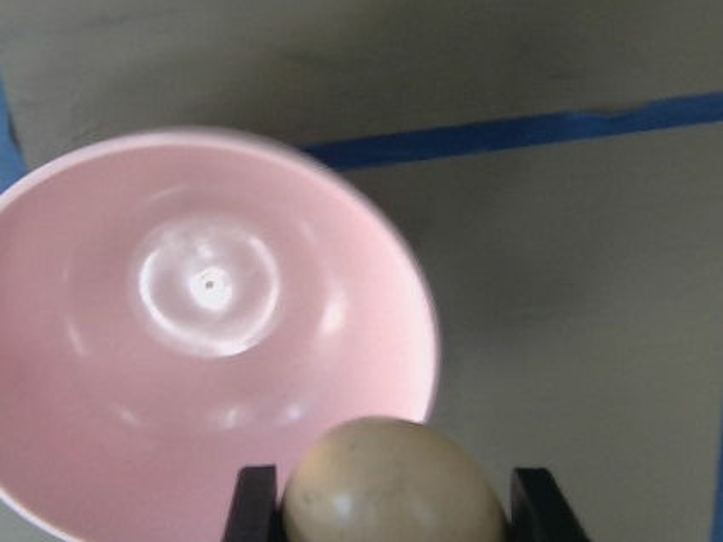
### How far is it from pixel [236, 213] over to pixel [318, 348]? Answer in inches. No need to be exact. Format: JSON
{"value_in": 2}

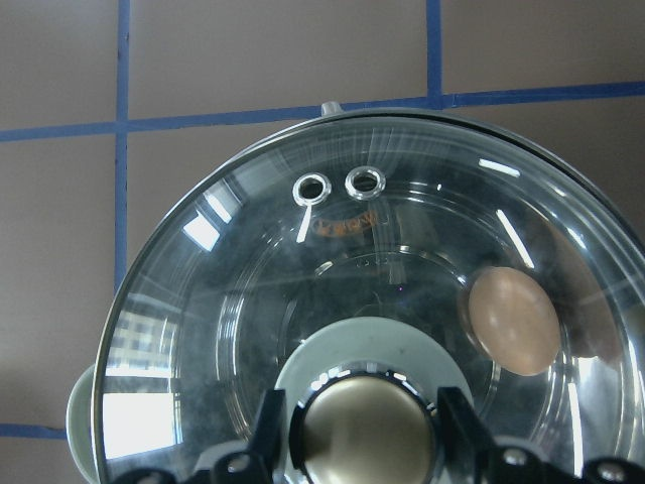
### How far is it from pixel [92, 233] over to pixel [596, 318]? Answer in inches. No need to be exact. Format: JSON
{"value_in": 14}

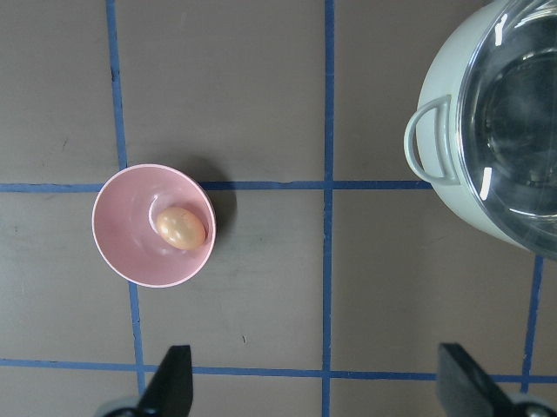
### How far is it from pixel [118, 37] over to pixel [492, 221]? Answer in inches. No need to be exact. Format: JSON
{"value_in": 17}

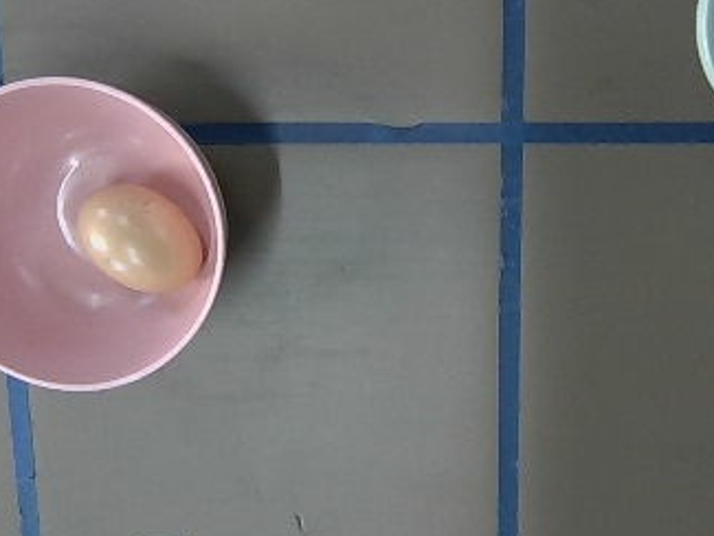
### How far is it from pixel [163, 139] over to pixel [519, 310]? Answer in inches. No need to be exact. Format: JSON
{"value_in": 7}

